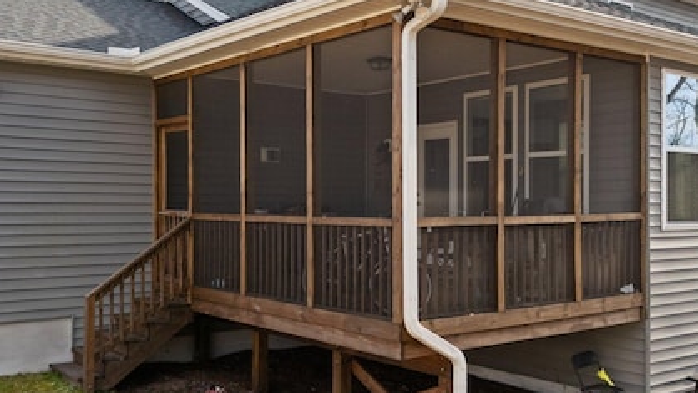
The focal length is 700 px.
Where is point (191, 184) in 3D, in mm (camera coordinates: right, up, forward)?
(-1619, 118, 7216)

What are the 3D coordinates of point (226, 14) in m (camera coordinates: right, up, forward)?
(-1.70, 2.51, 9.78)

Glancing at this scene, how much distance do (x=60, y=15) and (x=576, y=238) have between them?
6415 mm

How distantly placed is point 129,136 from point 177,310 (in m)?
2.12

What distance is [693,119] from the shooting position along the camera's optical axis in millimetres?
7018

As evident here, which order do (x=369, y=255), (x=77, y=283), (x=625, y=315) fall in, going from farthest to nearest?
(x=77, y=283) → (x=625, y=315) → (x=369, y=255)

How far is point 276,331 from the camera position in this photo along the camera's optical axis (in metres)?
6.05

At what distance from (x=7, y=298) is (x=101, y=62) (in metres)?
2.64

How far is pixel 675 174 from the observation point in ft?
22.5

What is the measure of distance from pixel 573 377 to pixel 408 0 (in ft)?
14.1

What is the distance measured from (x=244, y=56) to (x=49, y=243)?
9.88ft

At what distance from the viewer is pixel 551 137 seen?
8.02m

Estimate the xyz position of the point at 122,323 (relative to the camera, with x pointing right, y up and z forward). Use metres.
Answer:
(-2.25, -1.26, 6.96)

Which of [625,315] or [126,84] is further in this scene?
[126,84]

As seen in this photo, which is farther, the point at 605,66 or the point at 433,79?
the point at 433,79

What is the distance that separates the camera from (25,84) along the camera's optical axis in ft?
23.8

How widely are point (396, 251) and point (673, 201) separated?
3.49m

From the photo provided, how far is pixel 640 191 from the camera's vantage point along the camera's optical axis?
21.6ft

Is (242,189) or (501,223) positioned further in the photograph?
(242,189)

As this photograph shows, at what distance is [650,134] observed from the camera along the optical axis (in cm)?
661

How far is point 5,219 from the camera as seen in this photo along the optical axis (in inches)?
282

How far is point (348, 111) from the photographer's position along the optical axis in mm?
10716

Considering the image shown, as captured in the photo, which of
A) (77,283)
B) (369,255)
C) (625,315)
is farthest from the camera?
(77,283)
